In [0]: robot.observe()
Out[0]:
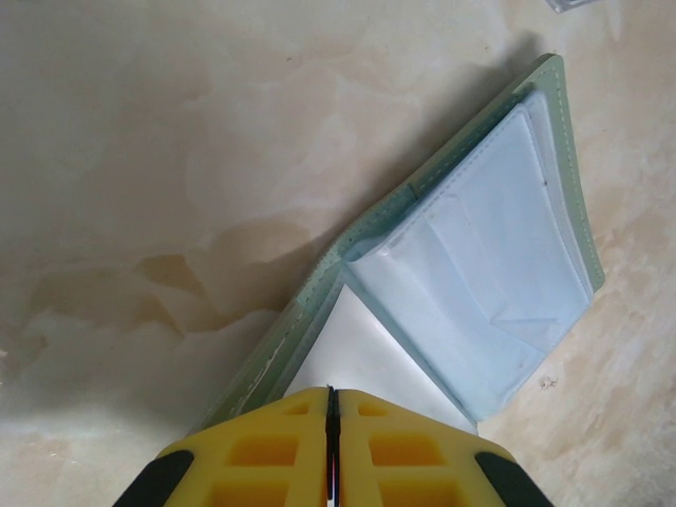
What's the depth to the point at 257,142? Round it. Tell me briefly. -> 4 inches.
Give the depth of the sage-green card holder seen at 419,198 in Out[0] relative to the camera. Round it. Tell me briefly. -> Somewhere near 4 inches.
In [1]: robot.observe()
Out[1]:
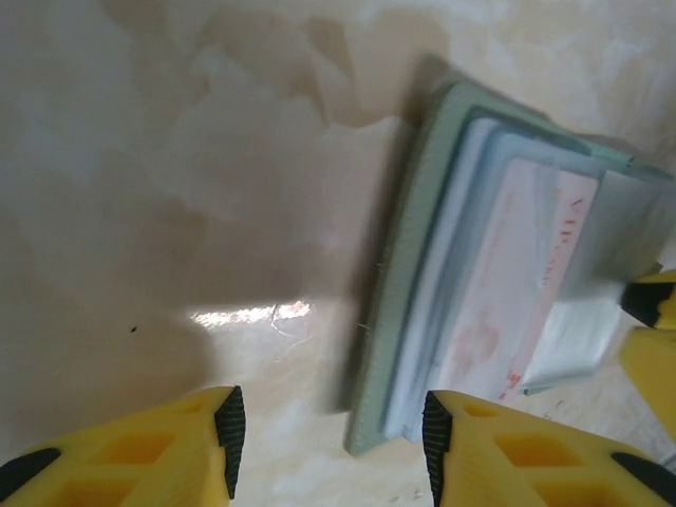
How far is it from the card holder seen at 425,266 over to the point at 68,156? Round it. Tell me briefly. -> Around 3 inches.
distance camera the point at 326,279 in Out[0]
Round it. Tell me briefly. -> Roughly 4 inches from the viewpoint.
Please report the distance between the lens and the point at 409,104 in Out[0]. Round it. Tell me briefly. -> Depth: 4 inches.
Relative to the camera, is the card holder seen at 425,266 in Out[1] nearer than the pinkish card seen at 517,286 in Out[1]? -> yep
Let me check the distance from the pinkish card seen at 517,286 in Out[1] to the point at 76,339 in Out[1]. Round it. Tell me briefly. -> Around 5 inches, point to point.
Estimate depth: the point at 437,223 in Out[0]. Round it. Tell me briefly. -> Looks like 4 inches.
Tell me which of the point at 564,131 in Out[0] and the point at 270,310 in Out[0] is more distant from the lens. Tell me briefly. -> Looks like the point at 564,131 in Out[0].
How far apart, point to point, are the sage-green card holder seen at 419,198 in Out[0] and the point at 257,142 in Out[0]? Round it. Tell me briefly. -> Close to 2 inches.
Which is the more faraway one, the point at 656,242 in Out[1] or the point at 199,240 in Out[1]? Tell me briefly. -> My answer is the point at 656,242 in Out[1].
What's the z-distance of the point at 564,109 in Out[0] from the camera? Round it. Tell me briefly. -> It's 5 inches away.
